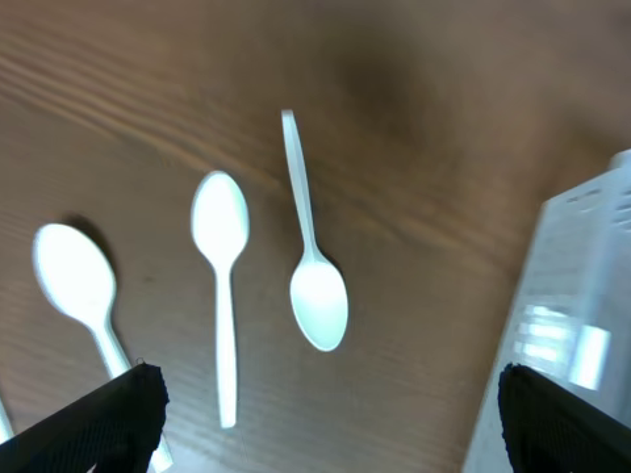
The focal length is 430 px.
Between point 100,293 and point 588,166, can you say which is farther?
point 588,166

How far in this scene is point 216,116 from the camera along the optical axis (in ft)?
1.002

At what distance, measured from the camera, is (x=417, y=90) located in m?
0.326

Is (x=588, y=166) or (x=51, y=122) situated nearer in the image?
(x=51, y=122)

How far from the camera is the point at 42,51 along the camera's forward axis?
297 mm

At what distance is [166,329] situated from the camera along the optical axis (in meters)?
0.284

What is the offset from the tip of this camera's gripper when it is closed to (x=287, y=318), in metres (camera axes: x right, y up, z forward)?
(-0.021, -0.022, 0.198)

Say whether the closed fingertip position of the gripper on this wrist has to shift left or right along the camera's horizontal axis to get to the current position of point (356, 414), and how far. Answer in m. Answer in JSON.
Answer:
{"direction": "right", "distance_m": 0.027}

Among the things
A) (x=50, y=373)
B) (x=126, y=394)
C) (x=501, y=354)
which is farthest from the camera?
(x=501, y=354)

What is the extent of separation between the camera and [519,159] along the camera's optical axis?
1.079ft

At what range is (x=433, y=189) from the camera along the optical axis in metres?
0.317

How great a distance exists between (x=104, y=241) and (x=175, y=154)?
7.5 cm

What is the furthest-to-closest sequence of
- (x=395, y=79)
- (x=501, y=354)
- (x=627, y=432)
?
(x=395, y=79) > (x=501, y=354) > (x=627, y=432)

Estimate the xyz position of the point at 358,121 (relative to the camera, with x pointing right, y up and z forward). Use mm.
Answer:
(32, 85, 317)

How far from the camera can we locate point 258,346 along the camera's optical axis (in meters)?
0.289

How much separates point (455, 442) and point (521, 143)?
0.754 ft

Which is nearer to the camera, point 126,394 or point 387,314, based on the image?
point 126,394

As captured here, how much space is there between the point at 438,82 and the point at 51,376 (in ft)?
1.115

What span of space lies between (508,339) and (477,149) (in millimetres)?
144

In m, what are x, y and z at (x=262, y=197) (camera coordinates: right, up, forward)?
(-0.037, 0.027, 0.302)

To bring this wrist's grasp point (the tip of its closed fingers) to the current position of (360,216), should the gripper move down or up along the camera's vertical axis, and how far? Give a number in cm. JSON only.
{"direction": "up", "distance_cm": 4.9}

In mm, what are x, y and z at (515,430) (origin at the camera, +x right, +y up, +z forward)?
(42, -41, 88)

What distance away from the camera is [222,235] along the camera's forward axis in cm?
29.3

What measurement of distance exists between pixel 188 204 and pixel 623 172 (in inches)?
10.71

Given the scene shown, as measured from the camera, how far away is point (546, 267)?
290mm

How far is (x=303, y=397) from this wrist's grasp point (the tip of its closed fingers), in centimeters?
20.8

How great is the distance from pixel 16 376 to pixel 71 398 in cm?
3.6
